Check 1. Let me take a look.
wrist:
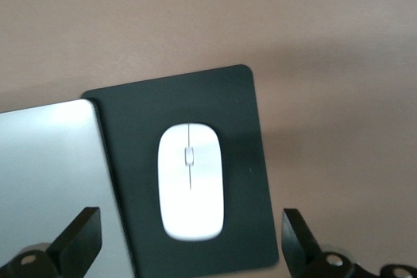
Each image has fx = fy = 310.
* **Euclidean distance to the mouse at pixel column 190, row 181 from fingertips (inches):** 5
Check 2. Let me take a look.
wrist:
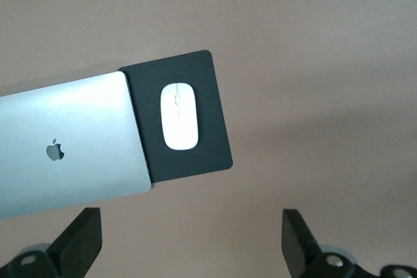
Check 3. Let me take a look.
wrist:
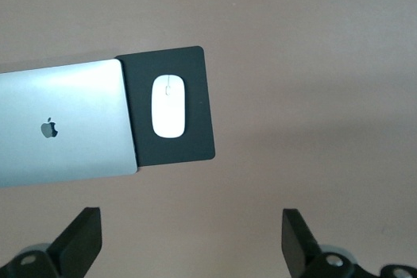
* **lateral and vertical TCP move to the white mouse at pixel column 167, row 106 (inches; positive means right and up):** [-3, +1]
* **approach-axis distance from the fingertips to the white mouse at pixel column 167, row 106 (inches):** 15
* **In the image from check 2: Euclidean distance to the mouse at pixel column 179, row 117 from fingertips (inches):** 14
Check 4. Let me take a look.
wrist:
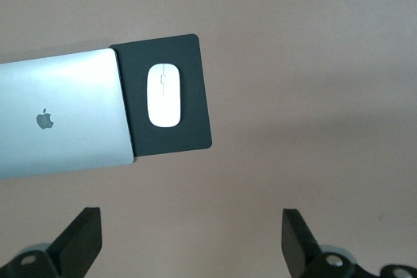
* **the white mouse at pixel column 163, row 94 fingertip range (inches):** 15
